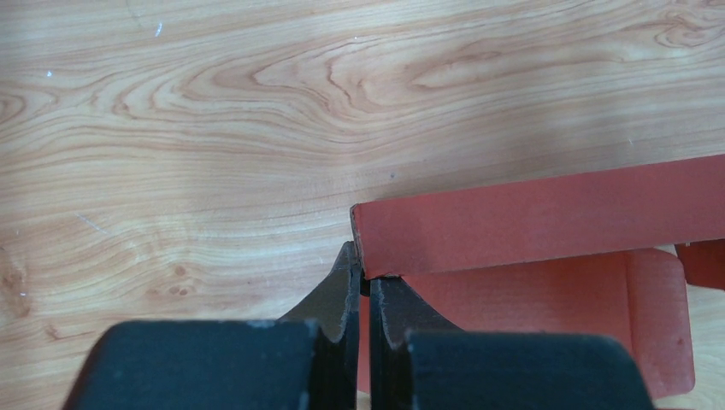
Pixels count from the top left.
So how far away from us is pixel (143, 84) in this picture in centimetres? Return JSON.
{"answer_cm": 19.5}
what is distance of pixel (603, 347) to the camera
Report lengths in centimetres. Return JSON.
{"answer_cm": 3.3}
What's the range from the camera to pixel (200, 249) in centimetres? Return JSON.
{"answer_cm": 19.4}
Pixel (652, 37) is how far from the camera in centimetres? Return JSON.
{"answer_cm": 18.6}
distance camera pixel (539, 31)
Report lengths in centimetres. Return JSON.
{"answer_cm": 18.8}
